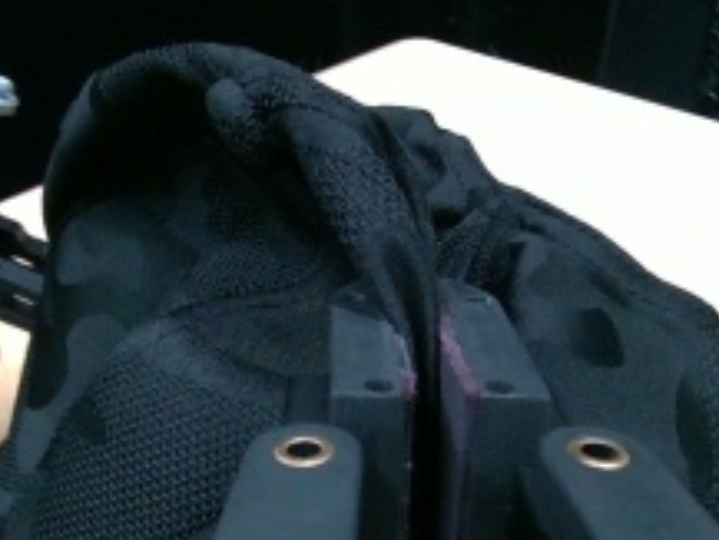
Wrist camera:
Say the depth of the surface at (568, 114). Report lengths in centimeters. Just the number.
54.7
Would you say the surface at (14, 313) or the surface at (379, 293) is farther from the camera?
surface at (14, 313)
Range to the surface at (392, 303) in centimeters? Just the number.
9.6
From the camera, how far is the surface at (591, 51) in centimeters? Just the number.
147.1
